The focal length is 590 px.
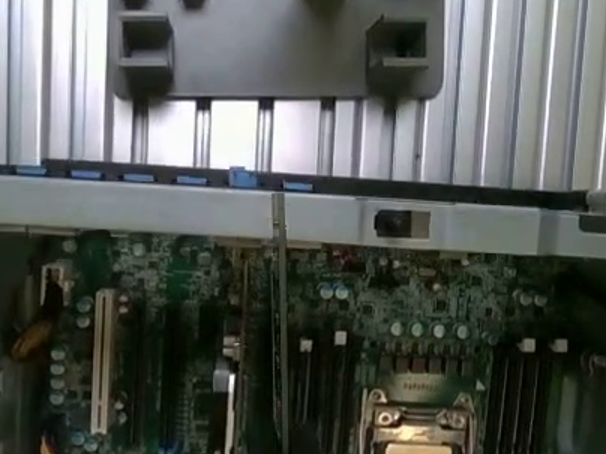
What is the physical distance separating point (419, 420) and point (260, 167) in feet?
0.616

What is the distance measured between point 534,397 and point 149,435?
0.802 feet

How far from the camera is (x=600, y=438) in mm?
354

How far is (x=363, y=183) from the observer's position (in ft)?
1.214

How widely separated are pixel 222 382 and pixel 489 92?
0.251 metres

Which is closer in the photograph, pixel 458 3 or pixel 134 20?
pixel 134 20

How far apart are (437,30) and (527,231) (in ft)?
0.669

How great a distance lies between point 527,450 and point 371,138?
0.223 meters

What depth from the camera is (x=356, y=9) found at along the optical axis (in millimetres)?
376

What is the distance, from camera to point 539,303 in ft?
1.242

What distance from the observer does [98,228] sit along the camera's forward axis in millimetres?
198

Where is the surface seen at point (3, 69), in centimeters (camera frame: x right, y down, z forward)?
(-18.5, -9.8, 35.0)

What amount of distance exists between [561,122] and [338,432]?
245mm

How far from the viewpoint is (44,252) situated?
0.338 meters

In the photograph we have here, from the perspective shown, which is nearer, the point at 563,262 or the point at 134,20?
the point at 134,20

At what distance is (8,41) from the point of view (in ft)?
1.149

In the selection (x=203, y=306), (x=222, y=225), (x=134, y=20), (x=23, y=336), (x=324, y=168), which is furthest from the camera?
(x=324, y=168)

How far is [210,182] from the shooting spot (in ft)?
1.184

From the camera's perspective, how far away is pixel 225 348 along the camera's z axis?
0.983 feet

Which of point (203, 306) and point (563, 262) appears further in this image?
point (563, 262)

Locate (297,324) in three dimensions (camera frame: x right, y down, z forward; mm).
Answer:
(-4, 60, 363)

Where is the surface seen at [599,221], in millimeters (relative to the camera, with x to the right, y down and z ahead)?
(114, -2, 243)

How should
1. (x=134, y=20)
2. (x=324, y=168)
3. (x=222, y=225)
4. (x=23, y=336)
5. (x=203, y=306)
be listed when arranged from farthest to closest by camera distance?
(x=324, y=168), (x=203, y=306), (x=134, y=20), (x=23, y=336), (x=222, y=225)
